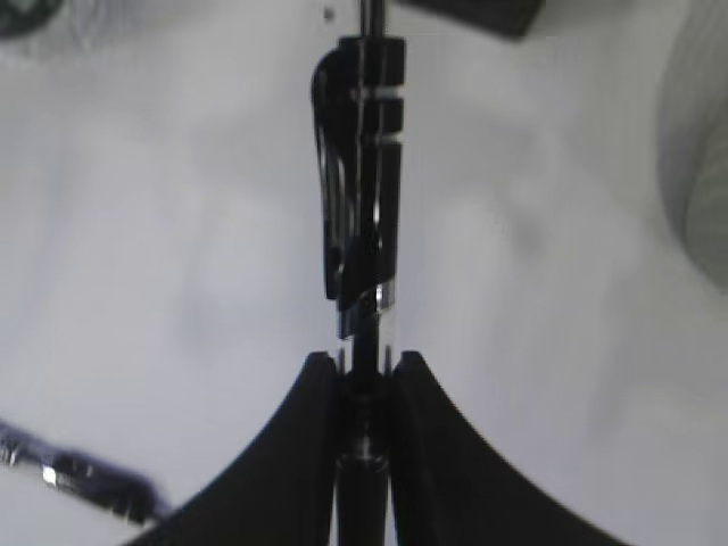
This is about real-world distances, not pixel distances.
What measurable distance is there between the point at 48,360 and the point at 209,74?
6.22 inches

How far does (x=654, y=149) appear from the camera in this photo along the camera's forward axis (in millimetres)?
262

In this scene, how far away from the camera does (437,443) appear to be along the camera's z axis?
0.08 meters

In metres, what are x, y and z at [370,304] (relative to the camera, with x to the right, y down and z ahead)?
(0.001, 0.010, 0.108)

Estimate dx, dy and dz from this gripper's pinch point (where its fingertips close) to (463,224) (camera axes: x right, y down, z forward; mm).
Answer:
(47, -38, 144)

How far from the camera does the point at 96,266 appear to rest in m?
0.27

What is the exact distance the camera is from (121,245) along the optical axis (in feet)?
0.89

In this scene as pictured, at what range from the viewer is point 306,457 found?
7.8 cm

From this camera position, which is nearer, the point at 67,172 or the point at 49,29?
the point at 49,29

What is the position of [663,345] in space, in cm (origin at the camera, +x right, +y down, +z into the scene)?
(13.7, 4.3, 25.9)

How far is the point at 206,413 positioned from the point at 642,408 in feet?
0.67

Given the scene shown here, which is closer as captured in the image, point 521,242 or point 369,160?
point 369,160

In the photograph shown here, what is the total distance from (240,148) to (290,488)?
0.22m

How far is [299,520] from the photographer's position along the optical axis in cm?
6.3

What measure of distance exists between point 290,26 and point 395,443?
0.22m

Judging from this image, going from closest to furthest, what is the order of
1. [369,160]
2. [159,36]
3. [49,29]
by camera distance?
[369,160]
[49,29]
[159,36]

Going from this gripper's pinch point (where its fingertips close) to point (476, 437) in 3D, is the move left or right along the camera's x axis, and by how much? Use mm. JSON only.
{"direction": "right", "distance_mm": 18}

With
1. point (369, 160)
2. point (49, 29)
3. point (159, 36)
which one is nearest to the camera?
point (369, 160)

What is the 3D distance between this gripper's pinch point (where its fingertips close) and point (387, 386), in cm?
1.1

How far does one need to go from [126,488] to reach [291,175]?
167mm

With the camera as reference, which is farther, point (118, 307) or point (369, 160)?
point (118, 307)

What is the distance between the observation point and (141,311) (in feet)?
0.89

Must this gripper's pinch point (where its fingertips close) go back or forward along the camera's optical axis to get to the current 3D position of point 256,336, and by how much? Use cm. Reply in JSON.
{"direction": "forward", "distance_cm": 14.6}

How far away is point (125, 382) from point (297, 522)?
0.768ft

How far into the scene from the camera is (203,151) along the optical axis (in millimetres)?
271

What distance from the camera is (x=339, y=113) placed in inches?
3.82

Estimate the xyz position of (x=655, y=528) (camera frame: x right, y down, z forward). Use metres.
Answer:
(0.131, 0.126, 0.255)
